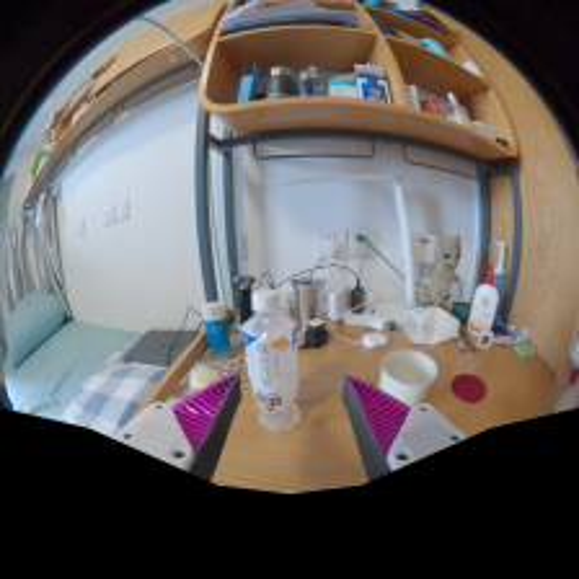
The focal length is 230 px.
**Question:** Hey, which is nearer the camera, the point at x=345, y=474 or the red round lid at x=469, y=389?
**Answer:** The point at x=345, y=474.

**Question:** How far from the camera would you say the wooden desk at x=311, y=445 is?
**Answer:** 10.5 inches.

